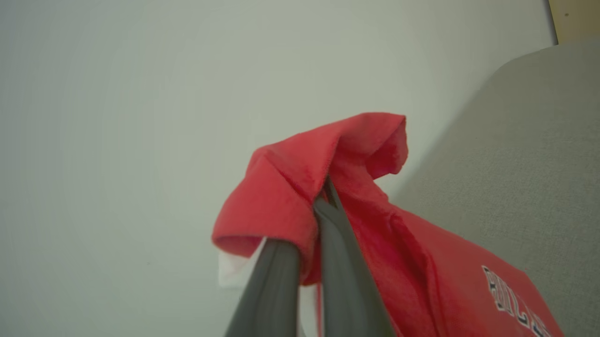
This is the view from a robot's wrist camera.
Measured from the camera, the point at (97, 285) is 313 mm away.
Of the point at (113, 190) and the point at (355, 104), nearest the camera position is the point at (113, 190).
The scene depth at the point at (115, 218) is 318 mm.
The camera sees the point at (117, 321) at a depth of 336 mm.
In camera coordinates, the point at (414, 84) has a depth of 580 mm.
